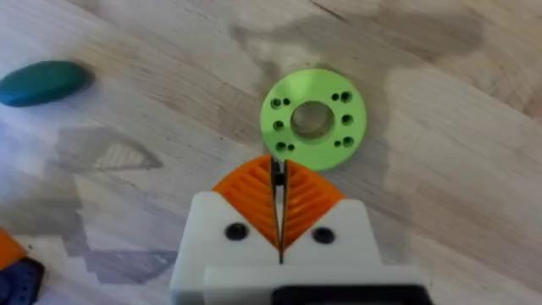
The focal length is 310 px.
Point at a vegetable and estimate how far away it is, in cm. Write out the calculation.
Location: (44, 82)
Edges: (42, 61), (49, 102)
Apparent size = sqrt((49 - 42)**2 + (102 - 61)**2) = 42 px
Physical size ~ 3.5 cm
Distance from the camera = focal length * physical size / apparent size = 310 * 3.5 / 42 = 25.8 cm
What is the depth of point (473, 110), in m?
0.27
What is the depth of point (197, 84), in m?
0.28
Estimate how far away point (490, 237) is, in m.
0.30
